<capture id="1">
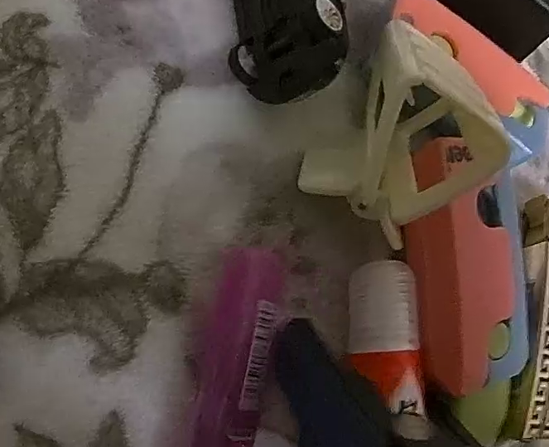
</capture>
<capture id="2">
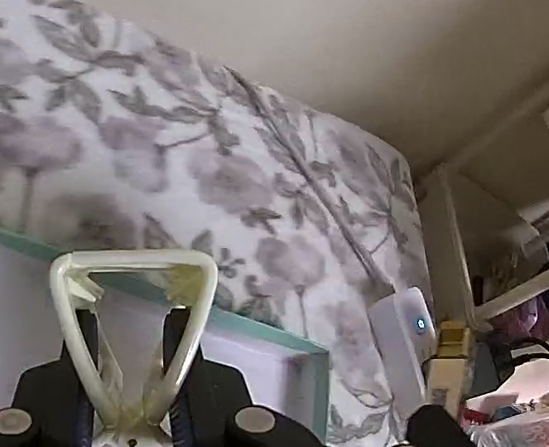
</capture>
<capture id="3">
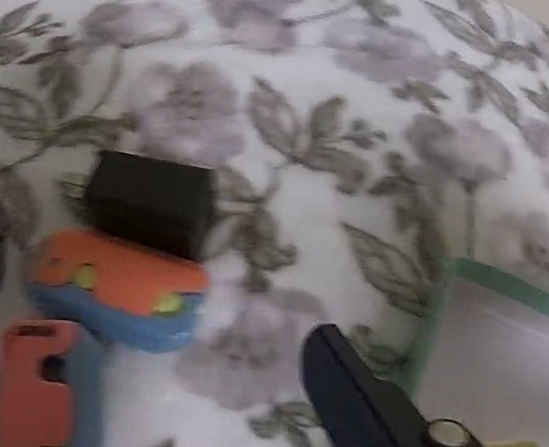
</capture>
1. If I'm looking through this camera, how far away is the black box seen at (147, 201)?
Roughly 0.197 m.
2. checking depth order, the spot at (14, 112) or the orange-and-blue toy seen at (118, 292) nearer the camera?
The orange-and-blue toy seen at (118, 292).
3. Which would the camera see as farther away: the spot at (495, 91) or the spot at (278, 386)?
The spot at (495, 91).
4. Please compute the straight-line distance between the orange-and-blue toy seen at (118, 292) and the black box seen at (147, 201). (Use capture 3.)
Roughly 0.039 m.
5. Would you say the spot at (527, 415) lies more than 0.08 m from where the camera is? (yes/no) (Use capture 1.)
Yes.
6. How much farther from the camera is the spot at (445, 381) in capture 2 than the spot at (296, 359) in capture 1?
0.085 m.
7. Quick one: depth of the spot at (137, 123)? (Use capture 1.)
Roughly 0.132 m.
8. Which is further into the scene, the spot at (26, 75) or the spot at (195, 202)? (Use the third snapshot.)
The spot at (26, 75).
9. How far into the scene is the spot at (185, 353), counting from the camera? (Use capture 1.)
Roughly 0.123 m.
